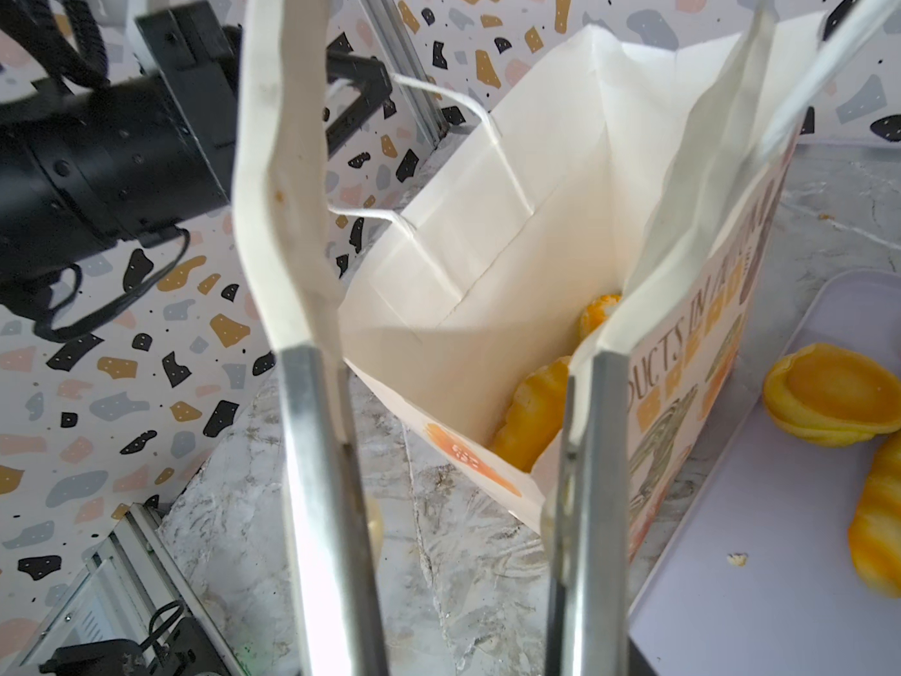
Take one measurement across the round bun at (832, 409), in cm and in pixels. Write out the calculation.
True size ≈ 7.0 cm
Edges: (821, 444), (852, 351)
Size in pixels = √((852 − 821)² + (444 − 351)²) = 98 px
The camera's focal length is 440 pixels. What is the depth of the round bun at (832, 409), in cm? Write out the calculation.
Depth = focal length × true size / size in pixels = 440 × 7.0 / 98 = 31.4 cm
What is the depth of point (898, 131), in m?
0.436
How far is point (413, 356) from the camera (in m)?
0.231
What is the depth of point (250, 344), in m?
0.664
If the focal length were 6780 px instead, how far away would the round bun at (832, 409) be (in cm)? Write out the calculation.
Depth = focal length × true size / size in pixels = 6780 × 7.0 / 98 = 484.3 cm
